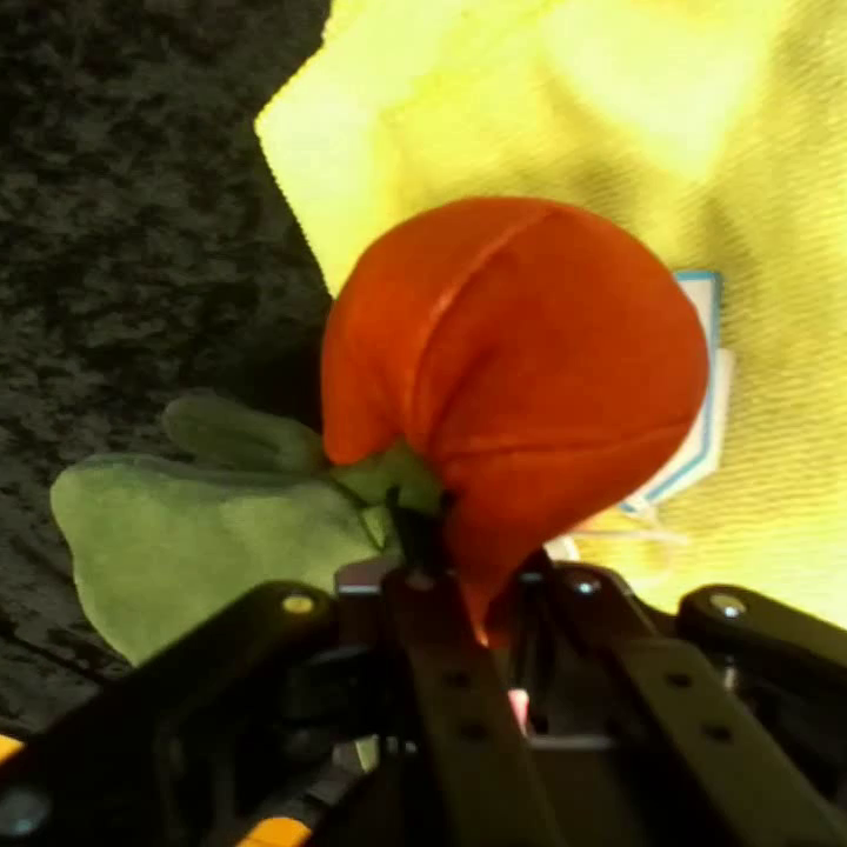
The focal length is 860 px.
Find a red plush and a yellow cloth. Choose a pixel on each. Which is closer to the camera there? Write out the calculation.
Red plush: at (519, 357), depth ≈ 13.9 cm
Yellow cloth: at (801, 137), depth ≈ 16.1 cm
Depths: 13.9 < 16.1
Closer to the camera: red plush
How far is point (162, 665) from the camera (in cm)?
10.7
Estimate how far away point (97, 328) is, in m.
0.268
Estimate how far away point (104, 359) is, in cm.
27.5
